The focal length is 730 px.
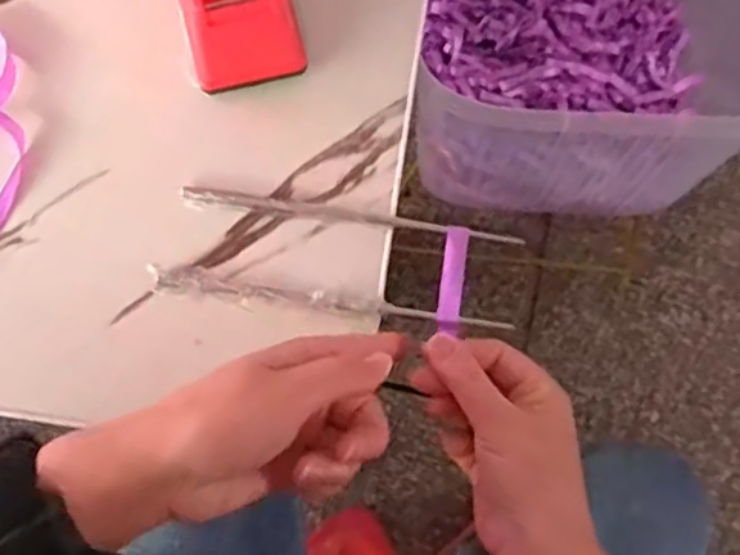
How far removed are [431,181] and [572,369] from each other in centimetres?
45.0

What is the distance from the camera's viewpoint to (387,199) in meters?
0.398

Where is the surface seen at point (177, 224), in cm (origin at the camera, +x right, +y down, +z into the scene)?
(-10.2, -2.8, 38.7)

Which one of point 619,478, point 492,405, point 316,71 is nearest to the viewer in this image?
point 492,405

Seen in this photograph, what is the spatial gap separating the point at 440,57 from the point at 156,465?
663 millimetres

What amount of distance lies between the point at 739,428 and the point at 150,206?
0.991 m

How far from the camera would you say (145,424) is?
0.899 feet

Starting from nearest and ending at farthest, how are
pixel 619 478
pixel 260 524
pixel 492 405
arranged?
pixel 492 405, pixel 260 524, pixel 619 478

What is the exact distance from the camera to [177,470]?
27.7 centimetres

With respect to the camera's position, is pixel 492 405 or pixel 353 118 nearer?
pixel 492 405

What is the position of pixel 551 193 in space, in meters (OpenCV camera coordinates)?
(0.194, -0.090, 0.782)

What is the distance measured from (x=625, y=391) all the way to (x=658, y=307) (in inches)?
5.74

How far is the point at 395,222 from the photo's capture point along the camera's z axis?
392 millimetres

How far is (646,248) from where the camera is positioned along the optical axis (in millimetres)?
1132

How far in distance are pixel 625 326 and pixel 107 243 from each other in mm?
916

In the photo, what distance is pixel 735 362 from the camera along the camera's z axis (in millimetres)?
1115

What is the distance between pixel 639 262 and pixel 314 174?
2.834 feet

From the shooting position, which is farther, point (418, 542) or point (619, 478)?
point (418, 542)

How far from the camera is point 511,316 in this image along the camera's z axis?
43.97 inches

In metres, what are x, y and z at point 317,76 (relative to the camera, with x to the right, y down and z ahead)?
(-0.030, -0.117, 0.424)

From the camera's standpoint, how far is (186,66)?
1.375ft

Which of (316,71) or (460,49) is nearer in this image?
(316,71)

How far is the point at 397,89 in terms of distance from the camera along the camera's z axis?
420mm
